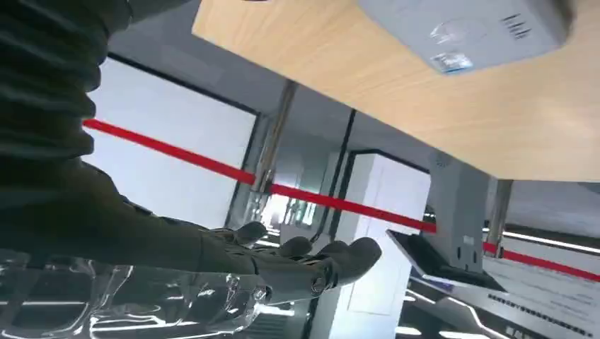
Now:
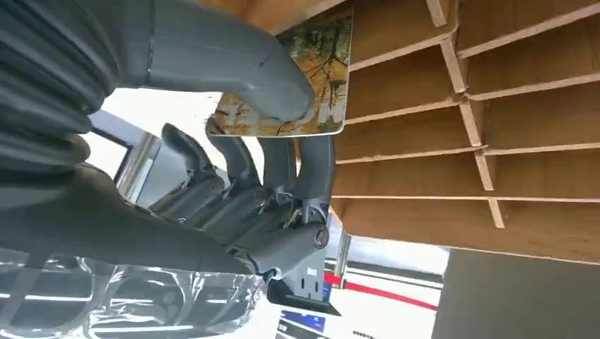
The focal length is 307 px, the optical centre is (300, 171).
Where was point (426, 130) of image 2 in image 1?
out of view
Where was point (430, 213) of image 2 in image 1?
out of view
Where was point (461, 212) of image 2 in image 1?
out of view
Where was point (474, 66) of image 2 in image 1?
out of view
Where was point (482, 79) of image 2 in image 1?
out of view
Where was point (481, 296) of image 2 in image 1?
out of view
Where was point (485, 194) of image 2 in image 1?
out of view
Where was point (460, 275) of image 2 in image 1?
out of view
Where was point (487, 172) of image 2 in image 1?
out of view
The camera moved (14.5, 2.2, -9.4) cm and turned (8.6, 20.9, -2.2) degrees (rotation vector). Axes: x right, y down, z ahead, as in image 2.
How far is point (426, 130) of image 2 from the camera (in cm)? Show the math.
Match in image 1: out of view, so can't triangulate
Estimated depth: about 14.7 cm
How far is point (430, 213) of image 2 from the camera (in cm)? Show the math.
Match in image 1: out of view, so can't triangulate
Estimated depth: about 17.7 cm
